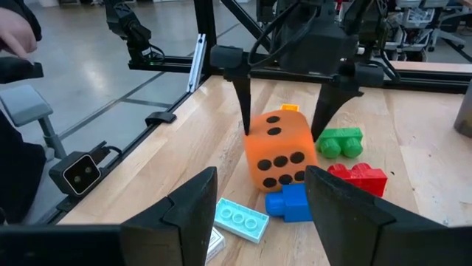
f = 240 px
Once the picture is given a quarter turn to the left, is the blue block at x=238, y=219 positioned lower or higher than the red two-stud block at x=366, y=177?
Lower.
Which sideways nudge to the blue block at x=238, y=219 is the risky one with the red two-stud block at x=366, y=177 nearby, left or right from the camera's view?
Right.
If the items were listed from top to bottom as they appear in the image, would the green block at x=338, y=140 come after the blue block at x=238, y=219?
No.
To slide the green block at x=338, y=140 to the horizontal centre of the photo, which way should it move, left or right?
Left.
